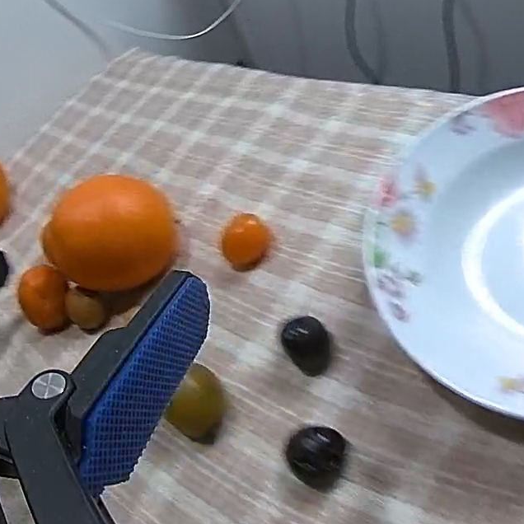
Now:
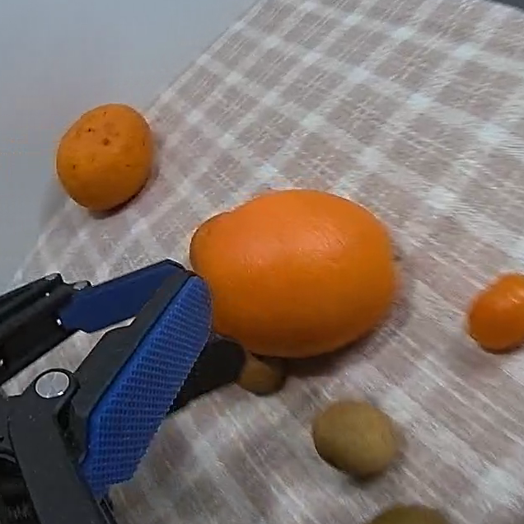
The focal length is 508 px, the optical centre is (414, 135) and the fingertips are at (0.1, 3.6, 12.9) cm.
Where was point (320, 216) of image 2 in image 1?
[127, 188]
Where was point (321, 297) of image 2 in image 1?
[126, 232]
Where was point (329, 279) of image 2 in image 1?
[130, 221]
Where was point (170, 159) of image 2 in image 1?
[22, 199]
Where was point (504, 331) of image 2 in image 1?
[243, 250]
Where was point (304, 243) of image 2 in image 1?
[116, 202]
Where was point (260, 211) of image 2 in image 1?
[87, 186]
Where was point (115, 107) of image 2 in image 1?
out of view
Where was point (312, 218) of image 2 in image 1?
[122, 189]
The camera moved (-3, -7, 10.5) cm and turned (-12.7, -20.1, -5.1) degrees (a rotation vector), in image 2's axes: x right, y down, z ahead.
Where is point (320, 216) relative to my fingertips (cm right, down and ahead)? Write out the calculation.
Match in image 1: (127, 188)
Lens distortion: large, but it mostly cancels out here
Corrected for the turn = (127, 188) rotated by (12.7, 20.1, 5.1) degrees = (331, 59)
Shift in y = 59 − 216 = -157 px
Pixels from centre = 59 − 135 = -76 px
Depth = (focal length × move down − pixels from centre × move ahead) ÷ shift = (508 × (-7) − (-76) × 10.5) ÷ (-157) = (-3556 − (-798)) ÷ (-157) = -2758 ÷ (-157) = 17.6 cm
Right of the camera = (x − centre x) × depth ÷ focal length = (320 − 414) × 17.6 ÷ 508 = -3.3 cm
Down from the camera = (y − centre y) × depth ÷ focal length = (216 − 135) × 17.6 ÷ 508 = 2.8 cm
From the fingertips = (right, down, depth) − fingertips = (-3.3, 2.8, 17.6) − (0.1, 3.6, 12.9) = (-3.4, -0.8, 4.7) cm
If I closed now, would that point be between the fingertips? no
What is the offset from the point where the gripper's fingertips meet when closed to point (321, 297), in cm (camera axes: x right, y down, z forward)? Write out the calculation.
Match in image 1: (126, 232)
Lens distortion: large, but it mostly cancels out here
Corrected for the turn = (126, 232) rotated by (12.7, 20.1, 5.1) degrees = (330, 97)
Shift in y = 97 − 297 = -200 px
Pixels from centre = 97 − 135 = -38 px
Depth = (focal length × move down − pixels from centre × move ahead) ÷ shift = (508 × (-7) − (-38) × 10.5) ÷ (-200) = (-3556 − (-399)) ÷ (-200) = -3157 ÷ (-200) = 15.8 cm
Right of the camera ≈ -3.0 cm
Down from the camera ≈ 5.3 cm
From the fingertips = (right, down, depth) − fingertips = (-3.0, 5.3, 15.8) − (0.1, 3.6, 12.9) = (-3.1, 1.7, 2.9) cm
If I closed now, would that point be between the fingertips? no
